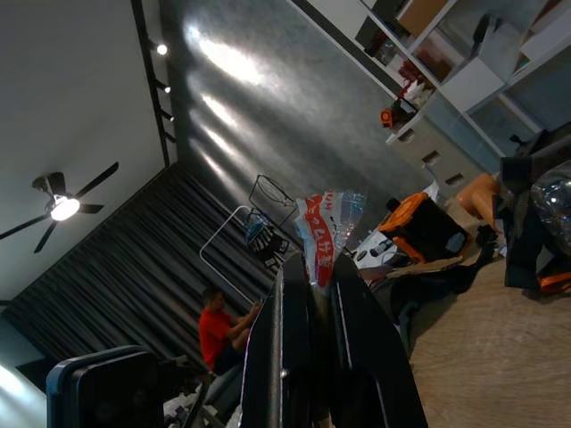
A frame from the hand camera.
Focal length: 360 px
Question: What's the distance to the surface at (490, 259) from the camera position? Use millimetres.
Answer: 429

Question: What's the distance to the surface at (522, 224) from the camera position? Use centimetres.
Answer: 28.1

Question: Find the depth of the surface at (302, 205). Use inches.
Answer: 4.2

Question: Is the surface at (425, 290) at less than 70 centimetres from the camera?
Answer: Yes.

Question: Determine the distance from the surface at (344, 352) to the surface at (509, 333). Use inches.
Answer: 12.6

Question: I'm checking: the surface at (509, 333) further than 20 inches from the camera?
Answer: No.

